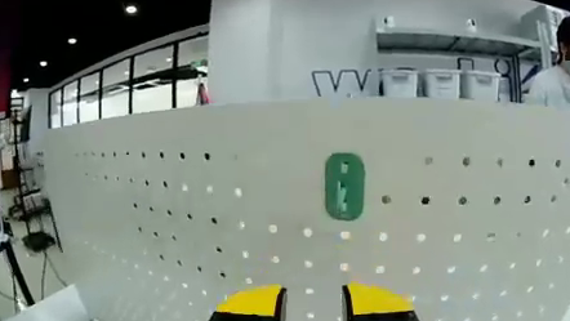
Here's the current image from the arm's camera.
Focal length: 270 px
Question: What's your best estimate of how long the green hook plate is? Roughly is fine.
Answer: About 5 cm

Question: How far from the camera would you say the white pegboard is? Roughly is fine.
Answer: About 22 cm

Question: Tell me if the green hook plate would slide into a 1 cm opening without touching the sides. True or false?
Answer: False

